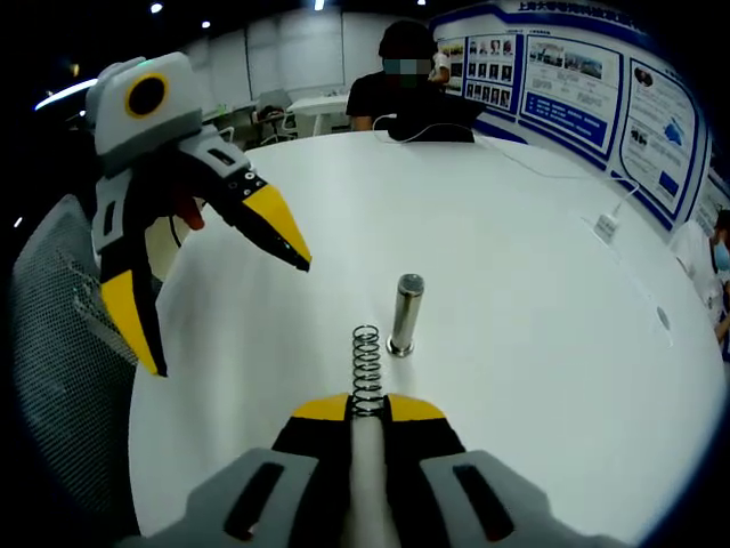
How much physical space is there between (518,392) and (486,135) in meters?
3.417

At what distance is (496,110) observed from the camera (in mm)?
2060

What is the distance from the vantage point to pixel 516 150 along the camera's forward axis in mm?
522

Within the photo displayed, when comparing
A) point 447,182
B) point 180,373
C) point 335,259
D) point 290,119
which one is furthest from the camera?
point 290,119

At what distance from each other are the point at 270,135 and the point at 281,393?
14.715ft

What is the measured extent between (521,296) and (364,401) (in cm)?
14.5

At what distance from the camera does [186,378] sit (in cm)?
12.0

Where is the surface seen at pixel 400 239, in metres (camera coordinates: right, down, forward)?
(0.029, -0.039, 0.215)

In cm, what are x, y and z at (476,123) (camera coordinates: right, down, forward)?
(147.7, -218.5, 255.1)

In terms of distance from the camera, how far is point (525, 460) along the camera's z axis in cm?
8.5

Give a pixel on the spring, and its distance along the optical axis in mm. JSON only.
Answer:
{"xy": [365, 362], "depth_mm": 136}

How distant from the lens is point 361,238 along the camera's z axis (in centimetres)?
21.7

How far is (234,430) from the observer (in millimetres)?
102

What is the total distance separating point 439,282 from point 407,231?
6.9cm

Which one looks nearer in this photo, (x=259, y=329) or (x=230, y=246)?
(x=259, y=329)

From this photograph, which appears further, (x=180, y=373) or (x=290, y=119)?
(x=290, y=119)

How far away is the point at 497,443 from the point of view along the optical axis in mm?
96

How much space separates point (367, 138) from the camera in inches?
19.09
